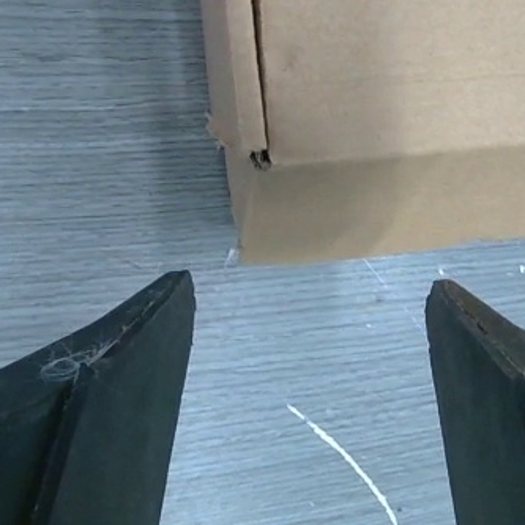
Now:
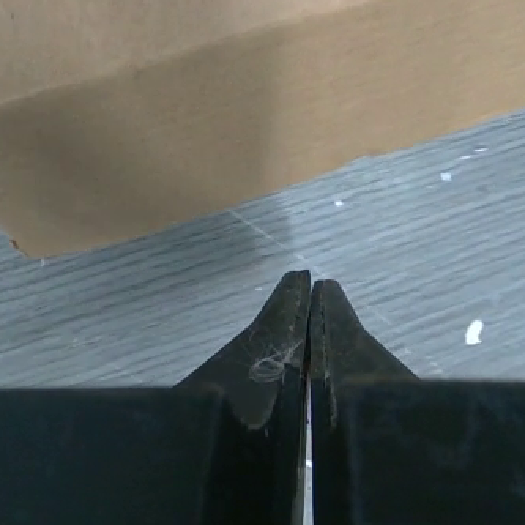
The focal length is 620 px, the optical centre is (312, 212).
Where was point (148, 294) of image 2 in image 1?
[291, 310]
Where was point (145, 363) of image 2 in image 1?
[272, 365]
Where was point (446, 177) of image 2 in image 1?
[522, 269]
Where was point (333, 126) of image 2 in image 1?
[477, 215]
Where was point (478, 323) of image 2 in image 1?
hidden
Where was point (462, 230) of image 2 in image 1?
out of view
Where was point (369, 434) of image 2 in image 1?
on the gripper
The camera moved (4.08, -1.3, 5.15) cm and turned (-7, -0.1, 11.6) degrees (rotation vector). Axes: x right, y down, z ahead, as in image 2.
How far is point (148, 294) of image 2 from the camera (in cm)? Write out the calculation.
Same point in image 1: (291, 310)
Lens distortion: small
Corrected for the turn = (291, 310) rotated by (7, 0.1, -11.6) degrees = (305, 236)
Disparity in x = 305 − 148 = 157 px
Pixels from centre = 305 − 312 = -7 px
Depth = (focal length × move right − pixels from centre × move ahead) ÷ disparity = (620 × 4.08 − (-7) × 5.15) ÷ 157 = (2529.6 − (-36.05)) ÷ 157 = 2565.65 ÷ 157 = 16.3 cm
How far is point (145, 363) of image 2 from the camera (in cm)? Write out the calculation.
Same point in image 1: (272, 365)
Lens distortion: small
Corrected for the turn = (272, 365) rotated by (7, 0.1, -11.6) degrees = (297, 292)
Disparity in x = 297 − 145 = 152 px
Pixels from centre = 297 − 312 = -15 px
Depth = (focal length × move right − pixels from centre × move ahead) ÷ disparity = (620 × 4.08 − (-15) × 5.15) ÷ 152 = (2529.6 − (-77.25)) ÷ 152 = 2606.85 ÷ 152 = 17.2 cm
